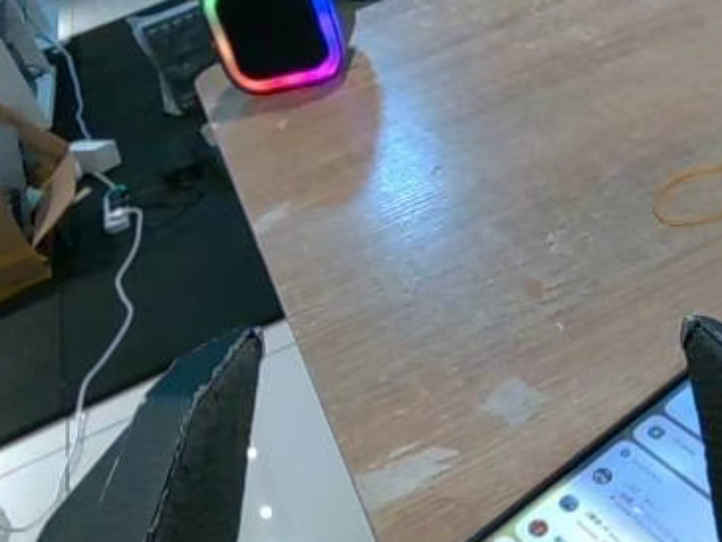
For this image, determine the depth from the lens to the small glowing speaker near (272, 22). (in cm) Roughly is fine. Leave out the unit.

50

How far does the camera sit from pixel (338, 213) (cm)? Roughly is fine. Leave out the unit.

39

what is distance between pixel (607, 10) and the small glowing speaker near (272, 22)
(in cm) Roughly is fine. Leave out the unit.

21

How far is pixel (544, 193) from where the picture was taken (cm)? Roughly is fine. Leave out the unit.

35

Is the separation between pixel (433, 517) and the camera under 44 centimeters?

yes

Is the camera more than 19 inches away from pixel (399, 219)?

no

